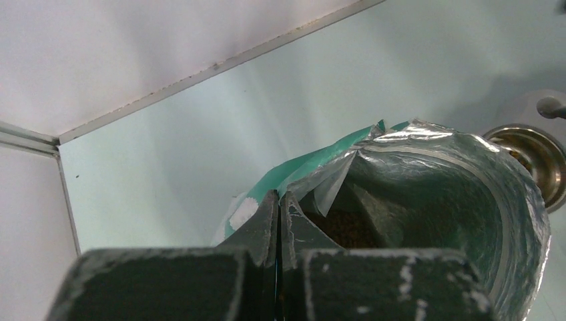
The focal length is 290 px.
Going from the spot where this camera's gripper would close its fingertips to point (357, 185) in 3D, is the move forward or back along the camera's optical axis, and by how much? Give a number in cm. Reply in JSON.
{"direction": "forward", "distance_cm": 4.6}

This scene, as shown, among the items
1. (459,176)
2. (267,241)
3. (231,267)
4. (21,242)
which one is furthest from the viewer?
(21,242)

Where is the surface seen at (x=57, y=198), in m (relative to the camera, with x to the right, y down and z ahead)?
(-0.441, 0.072, 0.551)

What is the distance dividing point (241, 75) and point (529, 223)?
49.3 cm

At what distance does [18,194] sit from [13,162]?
0.060 metres

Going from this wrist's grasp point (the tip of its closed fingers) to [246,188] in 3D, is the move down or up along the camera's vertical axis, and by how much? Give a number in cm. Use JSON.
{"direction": "down", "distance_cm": 2.9}

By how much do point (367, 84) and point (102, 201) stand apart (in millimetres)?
528

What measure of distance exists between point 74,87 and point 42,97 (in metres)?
0.053

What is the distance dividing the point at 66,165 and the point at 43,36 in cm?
26.5

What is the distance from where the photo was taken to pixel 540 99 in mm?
416

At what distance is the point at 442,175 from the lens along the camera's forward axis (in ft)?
0.556

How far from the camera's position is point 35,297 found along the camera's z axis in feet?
1.478

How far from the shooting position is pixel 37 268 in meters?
0.470

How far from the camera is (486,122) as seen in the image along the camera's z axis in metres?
0.468

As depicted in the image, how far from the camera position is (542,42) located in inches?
18.99

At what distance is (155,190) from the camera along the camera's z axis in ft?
1.699

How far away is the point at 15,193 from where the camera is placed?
487 mm

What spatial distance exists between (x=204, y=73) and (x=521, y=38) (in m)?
0.569

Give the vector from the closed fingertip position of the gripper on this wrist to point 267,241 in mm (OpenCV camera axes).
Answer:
(-3, 5, -68)

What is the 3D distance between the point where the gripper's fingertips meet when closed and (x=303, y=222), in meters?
0.052

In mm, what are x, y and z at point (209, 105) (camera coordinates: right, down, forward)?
(-141, -103, 539)

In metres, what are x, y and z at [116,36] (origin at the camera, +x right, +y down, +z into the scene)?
(-0.250, -0.185, 0.422)

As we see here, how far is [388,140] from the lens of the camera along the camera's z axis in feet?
0.511

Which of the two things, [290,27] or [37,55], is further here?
[290,27]

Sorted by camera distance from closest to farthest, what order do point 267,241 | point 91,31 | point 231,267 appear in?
1. point 231,267
2. point 267,241
3. point 91,31

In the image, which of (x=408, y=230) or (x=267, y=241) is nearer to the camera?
(x=267, y=241)

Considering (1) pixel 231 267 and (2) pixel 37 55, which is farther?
(2) pixel 37 55
